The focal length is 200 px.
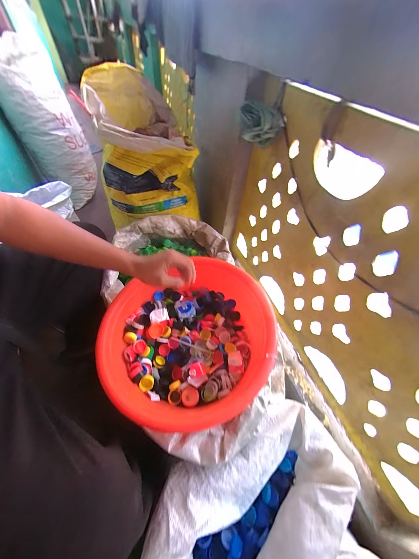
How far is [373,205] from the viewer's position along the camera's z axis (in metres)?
0.36

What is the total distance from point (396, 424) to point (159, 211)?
33.44 inches

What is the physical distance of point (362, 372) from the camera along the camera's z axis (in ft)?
1.52

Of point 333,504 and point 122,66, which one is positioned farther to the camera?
point 122,66

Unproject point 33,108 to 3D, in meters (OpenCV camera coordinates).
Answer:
(-0.956, -0.928, 1.090)

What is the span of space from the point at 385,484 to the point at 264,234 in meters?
0.72

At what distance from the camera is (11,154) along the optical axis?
41.69 inches

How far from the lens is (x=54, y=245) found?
0.37 metres

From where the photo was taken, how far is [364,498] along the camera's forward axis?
1.686 feet

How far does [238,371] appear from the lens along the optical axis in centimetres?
48.0

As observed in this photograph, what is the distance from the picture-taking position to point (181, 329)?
1.838 feet

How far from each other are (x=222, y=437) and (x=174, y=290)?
1.210ft

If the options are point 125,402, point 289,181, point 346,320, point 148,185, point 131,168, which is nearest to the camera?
point 125,402

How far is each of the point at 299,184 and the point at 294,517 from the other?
0.71 metres

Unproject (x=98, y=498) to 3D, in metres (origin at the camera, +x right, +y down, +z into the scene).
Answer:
(-0.156, 0.308, 0.283)

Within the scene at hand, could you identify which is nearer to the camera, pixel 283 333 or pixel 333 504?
pixel 333 504

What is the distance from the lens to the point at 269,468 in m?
0.40

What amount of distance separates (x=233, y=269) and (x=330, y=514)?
1.723ft

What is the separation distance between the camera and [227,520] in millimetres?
345

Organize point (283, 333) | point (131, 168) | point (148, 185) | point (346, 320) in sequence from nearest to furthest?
point (346, 320) < point (131, 168) < point (148, 185) < point (283, 333)

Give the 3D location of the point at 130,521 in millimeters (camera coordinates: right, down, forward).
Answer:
(-109, 333, 276)

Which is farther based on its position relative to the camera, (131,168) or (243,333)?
(131,168)

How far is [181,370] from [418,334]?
480 millimetres
